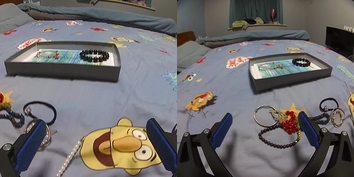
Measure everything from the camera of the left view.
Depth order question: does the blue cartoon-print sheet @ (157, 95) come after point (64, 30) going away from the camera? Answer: No.
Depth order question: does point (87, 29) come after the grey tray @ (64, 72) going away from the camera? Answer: Yes.
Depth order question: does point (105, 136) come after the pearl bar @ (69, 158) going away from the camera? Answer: Yes.
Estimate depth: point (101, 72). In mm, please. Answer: 253
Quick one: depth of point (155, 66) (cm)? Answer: 33.8
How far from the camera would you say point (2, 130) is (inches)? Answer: 6.4
